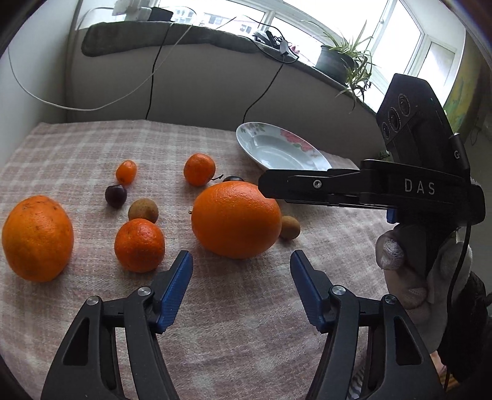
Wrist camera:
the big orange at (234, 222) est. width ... 7 cm
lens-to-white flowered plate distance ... 33 cm
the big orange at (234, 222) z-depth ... 13 cm
